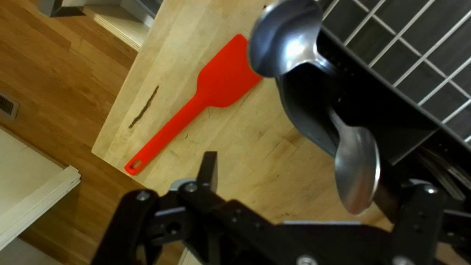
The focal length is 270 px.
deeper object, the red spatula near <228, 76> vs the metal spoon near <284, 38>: the red spatula
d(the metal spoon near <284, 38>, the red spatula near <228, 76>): 19.9 cm
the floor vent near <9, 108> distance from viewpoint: 154.9 cm
